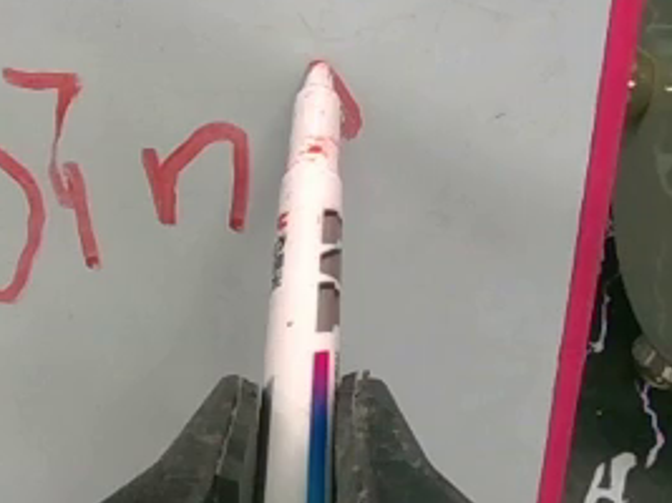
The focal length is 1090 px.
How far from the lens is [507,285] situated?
23.5cm

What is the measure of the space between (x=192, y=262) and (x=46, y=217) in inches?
1.16

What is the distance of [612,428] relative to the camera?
0.38 m

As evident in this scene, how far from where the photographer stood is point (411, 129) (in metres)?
0.21

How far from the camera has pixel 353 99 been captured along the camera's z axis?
20.5 centimetres

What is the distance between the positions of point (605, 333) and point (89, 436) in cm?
21.5

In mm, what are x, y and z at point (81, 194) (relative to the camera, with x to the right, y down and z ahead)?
(-47, -10, 206)

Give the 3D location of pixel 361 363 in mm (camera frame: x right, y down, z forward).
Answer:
(6, 25, 239)

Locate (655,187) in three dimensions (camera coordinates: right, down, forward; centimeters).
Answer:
(10.0, -2.0, 33.9)

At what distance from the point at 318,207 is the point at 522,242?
0.08 m

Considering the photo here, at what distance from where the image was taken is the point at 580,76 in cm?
21.2

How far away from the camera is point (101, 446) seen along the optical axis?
0.24 metres

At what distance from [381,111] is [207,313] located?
0.06 metres

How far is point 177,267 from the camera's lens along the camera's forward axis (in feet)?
0.71

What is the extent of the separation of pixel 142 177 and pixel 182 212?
0.42 inches

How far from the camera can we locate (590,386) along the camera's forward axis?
38.2 cm

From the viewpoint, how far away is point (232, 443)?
11.8 centimetres
